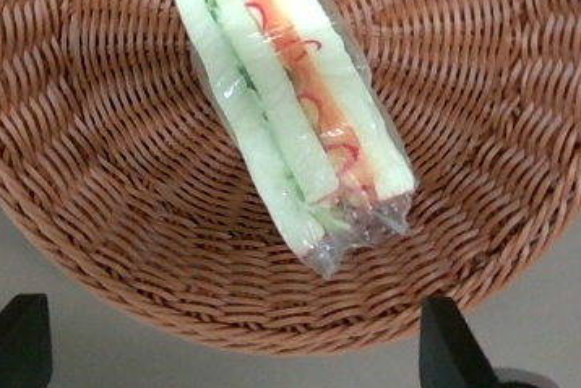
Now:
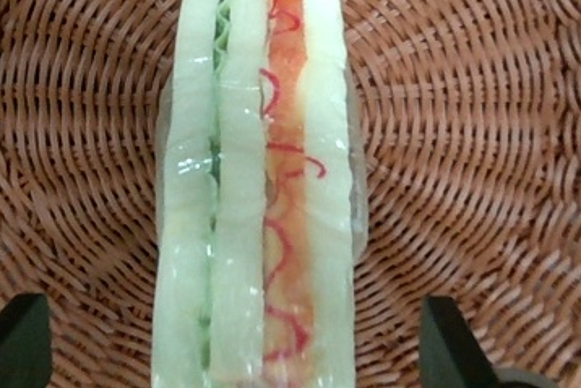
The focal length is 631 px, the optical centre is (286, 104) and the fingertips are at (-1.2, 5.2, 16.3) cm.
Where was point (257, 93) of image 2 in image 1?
[251, 20]
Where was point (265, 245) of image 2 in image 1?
[305, 111]
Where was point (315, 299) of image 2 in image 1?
[351, 122]
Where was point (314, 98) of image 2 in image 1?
[288, 0]
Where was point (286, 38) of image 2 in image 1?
out of view
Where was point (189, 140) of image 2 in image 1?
[222, 75]
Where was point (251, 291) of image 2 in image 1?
[304, 137]
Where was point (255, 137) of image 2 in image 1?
[264, 48]
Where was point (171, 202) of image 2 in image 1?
[231, 118]
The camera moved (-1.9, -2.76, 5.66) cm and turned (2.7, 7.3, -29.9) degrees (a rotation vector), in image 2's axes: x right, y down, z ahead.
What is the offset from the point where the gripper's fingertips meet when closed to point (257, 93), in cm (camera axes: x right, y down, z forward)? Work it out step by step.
In image 1: (251, 20)
Lens distortion: small
With the camera's turn undone = (251, 20) rotated by (-2.7, -7.3, 29.9) degrees = (213, 21)
Parallax in y = 21 - 93 = -72 px
Pixels from centre = 21 - 104 = -83 px
Depth = (focal length * move down - pixels from centre * move ahead) / parallax = (631 * (-2.76) - (-83) * 5.66) / (-72) = (-1741.56 - (-469.78)) / (-72) = -1271.78 / (-72) = 17.7 cm
Right of the camera = (x - centre x) * depth / focal length = (257 - 286) * 17.7 / 631 = -0.8 cm
Down from the camera = (y - centre y) * depth / focal length = (93 - 104) * 17.7 / 631 = -0.3 cm
Offset = (right, down, depth) - fingertips = (-0.8, -0.3, 17.7) - (-1.2, 5.2, 16.3) = (0.4, -5.5, 1.4) cm
Between the fingers? no
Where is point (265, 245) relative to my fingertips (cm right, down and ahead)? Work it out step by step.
In image 1: (305, 111)
Lens distortion: small
With the camera's turn undone = (305, 111) rotated by (-2.7, -7.3, 29.9) degrees = (214, 128)
Parallax in y = 128 - 245 = -117 px
Pixels from centre = 128 - 104 = 24 px
Depth = (focal length * move down - pixels from centre * move ahead) / parallax = (631 * (-2.76) - 24 * 5.66) / (-117) = (-1741.56 - 135.84) / (-117) = -1877.4 / (-117) = 16.0 cm
Right of the camera = (x - centre x) * depth / focal length = (265 - 286) * 16.0 / 631 = -0.5 cm
Down from the camera = (y - centre y) * depth / focal length = (245 - 104) * 16.0 / 631 = 3.6 cm
Offset = (right, down, depth) - fingertips = (-0.5, 3.6, 16.0) - (-1.2, 5.2, 16.3) = (0.7, -1.6, -0.3) cm
Between the fingers? maybe
